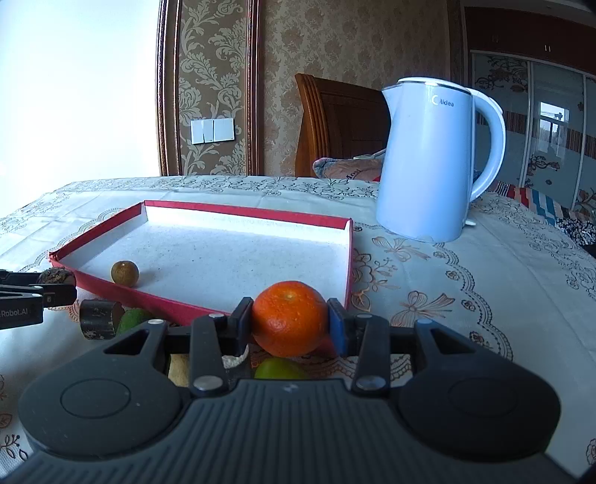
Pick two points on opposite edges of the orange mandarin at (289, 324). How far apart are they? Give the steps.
Actual span ≈ 3.7 cm
Endpoints: (288, 280), (291, 357)
Span in the image = √((291 - 288)² + (357 - 280)²) = 77 px
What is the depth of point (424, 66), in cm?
177.0
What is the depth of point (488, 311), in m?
0.220
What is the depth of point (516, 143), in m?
2.362
